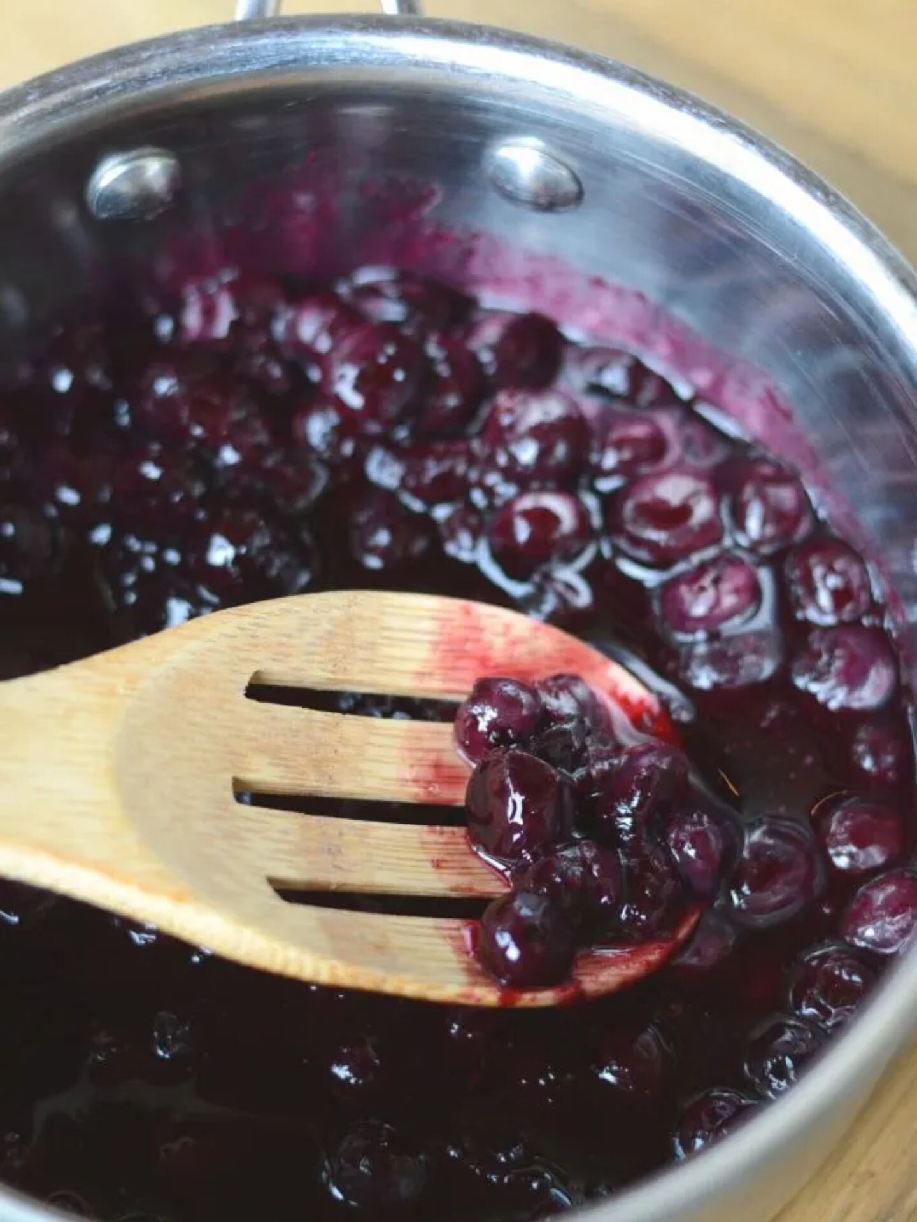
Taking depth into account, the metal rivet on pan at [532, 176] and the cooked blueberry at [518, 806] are 8 centimetres apart.
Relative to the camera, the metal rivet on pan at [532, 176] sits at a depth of 25 centimetres.
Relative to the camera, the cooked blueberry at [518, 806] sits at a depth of 22 centimetres.
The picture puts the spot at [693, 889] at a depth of 23 centimetres.
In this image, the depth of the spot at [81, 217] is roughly 25 centimetres.
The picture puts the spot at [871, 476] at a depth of 25 centimetres.
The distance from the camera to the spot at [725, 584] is 26 centimetres.
